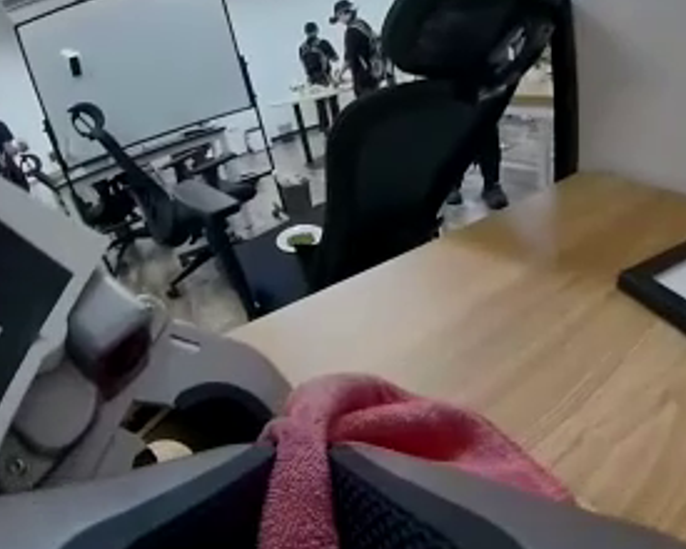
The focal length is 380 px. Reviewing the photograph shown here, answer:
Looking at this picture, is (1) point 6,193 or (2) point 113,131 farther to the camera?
(2) point 113,131

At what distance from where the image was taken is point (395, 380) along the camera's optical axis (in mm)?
234

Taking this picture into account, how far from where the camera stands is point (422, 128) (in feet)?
1.83

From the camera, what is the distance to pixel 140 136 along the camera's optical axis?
76.95 inches

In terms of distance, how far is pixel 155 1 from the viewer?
171.3cm

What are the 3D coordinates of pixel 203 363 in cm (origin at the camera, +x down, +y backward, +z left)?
(3.6, -14.1, 5.5)

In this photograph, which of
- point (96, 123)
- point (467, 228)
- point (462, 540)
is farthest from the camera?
point (96, 123)

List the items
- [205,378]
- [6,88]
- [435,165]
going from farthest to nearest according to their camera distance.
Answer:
[6,88]
[435,165]
[205,378]

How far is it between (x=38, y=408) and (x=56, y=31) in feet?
8.17

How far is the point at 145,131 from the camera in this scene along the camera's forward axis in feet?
6.43

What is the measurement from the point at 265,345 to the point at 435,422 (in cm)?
18.3

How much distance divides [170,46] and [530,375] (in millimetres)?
2411

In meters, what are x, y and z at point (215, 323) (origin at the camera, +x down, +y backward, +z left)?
(0.247, -1.816, 0.637)

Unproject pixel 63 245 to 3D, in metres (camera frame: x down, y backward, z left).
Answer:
(-0.008, -0.091, 0.080)

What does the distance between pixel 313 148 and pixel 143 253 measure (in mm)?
2478

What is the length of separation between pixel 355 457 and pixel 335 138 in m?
0.44

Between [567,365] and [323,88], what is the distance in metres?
3.91

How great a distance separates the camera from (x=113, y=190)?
2573mm

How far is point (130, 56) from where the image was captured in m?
1.77

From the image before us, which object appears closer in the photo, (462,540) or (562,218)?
(462,540)

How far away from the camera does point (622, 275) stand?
0.829 ft

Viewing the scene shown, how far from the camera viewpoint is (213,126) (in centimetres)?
234.4

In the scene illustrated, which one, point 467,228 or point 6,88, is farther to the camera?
point 6,88
